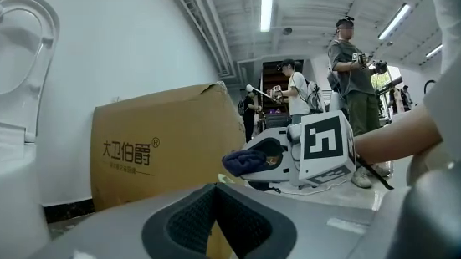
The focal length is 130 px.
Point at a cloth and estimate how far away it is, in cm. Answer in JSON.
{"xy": [250, 158], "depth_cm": 22.4}
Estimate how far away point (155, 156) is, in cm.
38.2
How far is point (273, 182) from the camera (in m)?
0.190
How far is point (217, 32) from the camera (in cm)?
211.2
